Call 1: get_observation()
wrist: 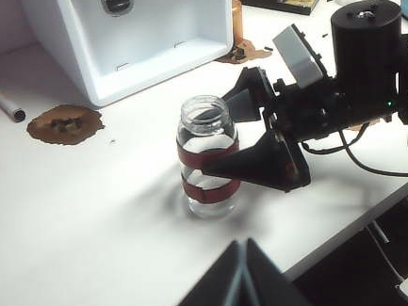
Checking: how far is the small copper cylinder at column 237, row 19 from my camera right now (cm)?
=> It's roughly 72.3 cm from the lens.
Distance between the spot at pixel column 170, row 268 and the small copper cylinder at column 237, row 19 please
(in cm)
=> About 45.3 cm, straight-line.
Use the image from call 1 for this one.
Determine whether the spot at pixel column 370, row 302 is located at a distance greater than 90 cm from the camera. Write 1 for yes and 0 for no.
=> 1
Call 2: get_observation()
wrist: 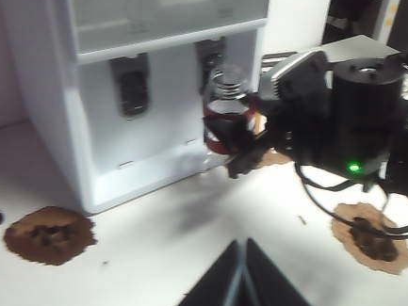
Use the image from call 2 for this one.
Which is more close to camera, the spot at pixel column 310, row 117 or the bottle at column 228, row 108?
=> The spot at pixel column 310, row 117, I think.
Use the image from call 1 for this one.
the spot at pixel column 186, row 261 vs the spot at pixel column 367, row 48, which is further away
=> The spot at pixel column 186, row 261 is the more distant one.
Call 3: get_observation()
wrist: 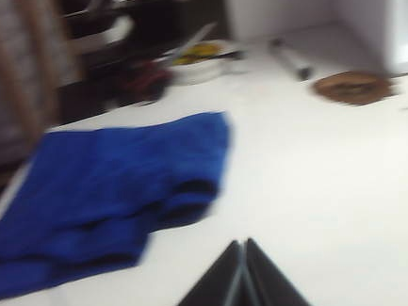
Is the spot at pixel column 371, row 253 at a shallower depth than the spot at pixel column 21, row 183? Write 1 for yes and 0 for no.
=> 1
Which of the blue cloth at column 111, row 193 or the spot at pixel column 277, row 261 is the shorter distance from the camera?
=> It's the spot at pixel column 277, row 261.
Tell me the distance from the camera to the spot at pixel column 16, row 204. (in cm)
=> About 45.5 cm from the camera.
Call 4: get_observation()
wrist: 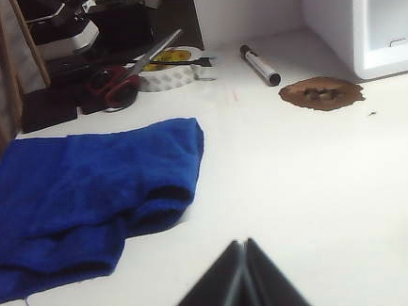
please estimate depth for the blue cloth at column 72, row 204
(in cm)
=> Roughly 38.9 cm from the viewpoint.
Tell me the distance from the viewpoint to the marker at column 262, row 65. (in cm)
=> I'd say 59.5 cm.
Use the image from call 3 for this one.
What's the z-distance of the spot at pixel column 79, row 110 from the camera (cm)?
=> Somewhere near 63.2 cm.
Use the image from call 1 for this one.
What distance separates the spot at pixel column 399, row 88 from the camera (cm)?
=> About 39.6 cm.
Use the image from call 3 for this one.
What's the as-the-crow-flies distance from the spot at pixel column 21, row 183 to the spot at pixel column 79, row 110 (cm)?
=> Roughly 17.4 cm.
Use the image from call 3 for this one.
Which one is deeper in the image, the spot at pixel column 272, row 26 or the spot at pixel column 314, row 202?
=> The farther one is the spot at pixel column 272, row 26.
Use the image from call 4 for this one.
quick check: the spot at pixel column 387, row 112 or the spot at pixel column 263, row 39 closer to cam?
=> It looks like the spot at pixel column 387, row 112 is nearer.
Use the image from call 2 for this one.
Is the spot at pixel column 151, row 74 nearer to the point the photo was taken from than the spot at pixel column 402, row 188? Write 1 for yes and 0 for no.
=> 0
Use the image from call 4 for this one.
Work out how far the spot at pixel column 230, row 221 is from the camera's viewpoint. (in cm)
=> 35.6 cm.
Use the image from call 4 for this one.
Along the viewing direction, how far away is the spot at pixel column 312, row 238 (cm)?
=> I'd say 31.8 cm.
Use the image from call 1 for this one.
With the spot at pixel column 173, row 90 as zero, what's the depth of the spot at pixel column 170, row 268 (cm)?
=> Roughly -22.1 cm.
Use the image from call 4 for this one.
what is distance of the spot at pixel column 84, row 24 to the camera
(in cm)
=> Depth: 391.9 cm.
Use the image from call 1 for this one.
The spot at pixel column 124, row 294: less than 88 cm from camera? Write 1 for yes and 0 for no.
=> 1
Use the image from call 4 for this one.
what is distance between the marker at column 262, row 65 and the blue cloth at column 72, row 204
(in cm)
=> I get 33.1 cm.
